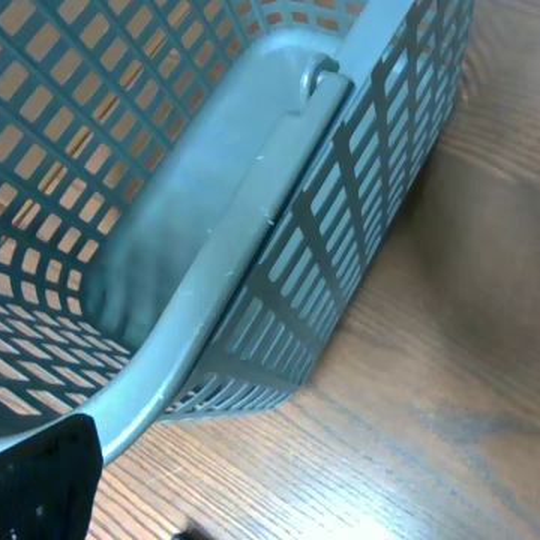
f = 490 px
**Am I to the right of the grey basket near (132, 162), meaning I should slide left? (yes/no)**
yes

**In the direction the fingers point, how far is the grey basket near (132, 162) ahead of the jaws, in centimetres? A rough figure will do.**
37 cm

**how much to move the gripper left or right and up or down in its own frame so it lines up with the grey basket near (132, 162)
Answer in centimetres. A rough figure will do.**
left: 18 cm, down: 3 cm

